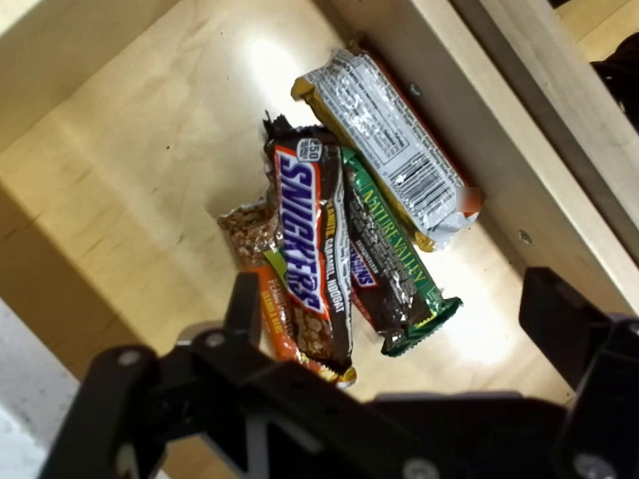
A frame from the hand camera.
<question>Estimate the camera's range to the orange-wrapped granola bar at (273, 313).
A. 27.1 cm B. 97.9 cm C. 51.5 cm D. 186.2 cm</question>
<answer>A. 27.1 cm</answer>
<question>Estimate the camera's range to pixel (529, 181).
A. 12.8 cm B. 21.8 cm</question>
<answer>B. 21.8 cm</answer>
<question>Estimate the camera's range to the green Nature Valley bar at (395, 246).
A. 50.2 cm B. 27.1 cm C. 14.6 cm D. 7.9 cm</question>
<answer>B. 27.1 cm</answer>
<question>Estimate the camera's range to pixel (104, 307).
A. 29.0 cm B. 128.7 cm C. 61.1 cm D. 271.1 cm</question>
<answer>A. 29.0 cm</answer>
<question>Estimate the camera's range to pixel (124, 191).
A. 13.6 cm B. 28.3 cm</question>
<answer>B. 28.3 cm</answer>
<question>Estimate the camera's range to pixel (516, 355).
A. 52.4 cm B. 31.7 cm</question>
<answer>B. 31.7 cm</answer>
